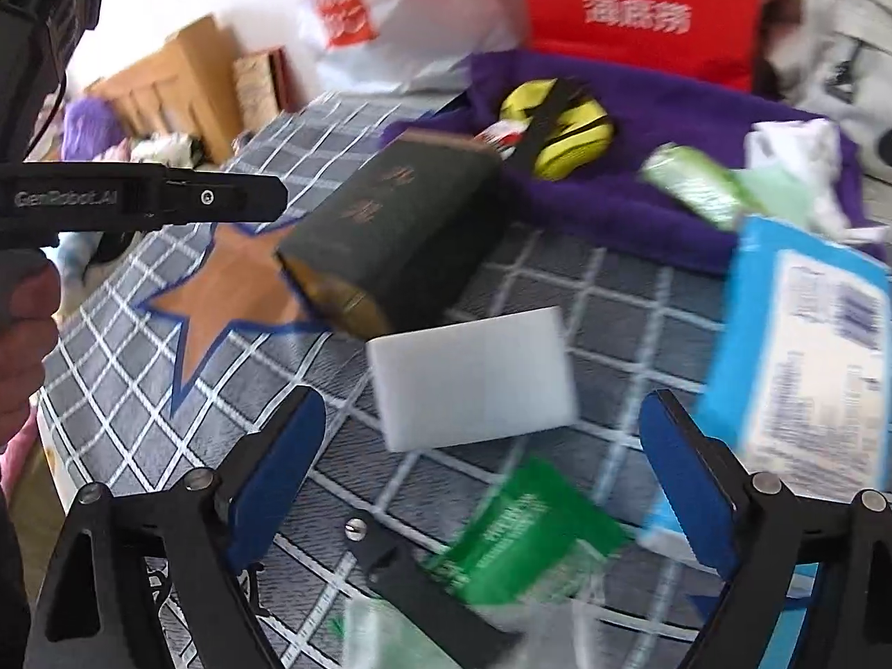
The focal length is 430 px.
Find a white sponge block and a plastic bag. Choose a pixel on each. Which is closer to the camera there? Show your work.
White sponge block: at (495, 378), depth ≈ 16.9 cm
Plastic bag: at (391, 5), depth ≈ 33.3 cm
Compare the depths: 16.9 < 33.3
Closer to the camera: white sponge block
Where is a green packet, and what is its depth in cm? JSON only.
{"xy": [537, 541], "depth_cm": 14.4}
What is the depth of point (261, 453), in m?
0.075
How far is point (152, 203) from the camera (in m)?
0.093
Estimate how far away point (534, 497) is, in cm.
15.6
